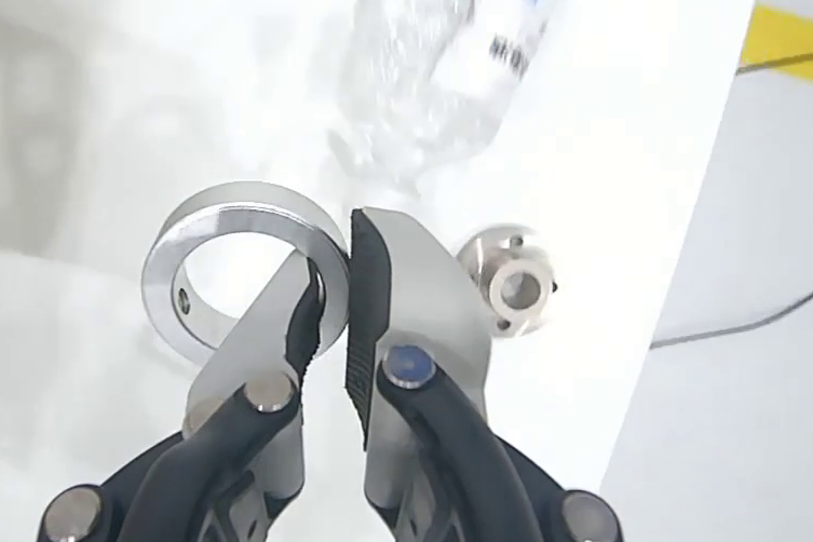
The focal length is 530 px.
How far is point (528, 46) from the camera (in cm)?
20.6
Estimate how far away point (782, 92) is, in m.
0.87
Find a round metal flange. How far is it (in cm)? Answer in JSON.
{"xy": [507, 263], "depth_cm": 25.1}
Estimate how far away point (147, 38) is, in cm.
25.3
